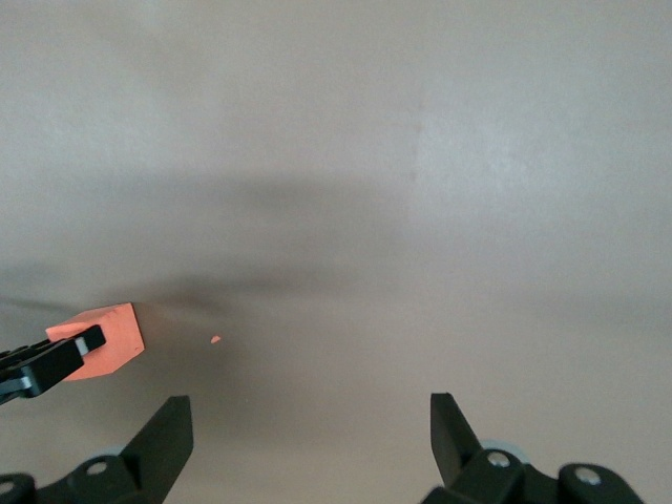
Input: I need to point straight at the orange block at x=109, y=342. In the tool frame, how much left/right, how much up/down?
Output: 0.225 metres left / 0.062 metres down
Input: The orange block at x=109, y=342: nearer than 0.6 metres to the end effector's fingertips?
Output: yes
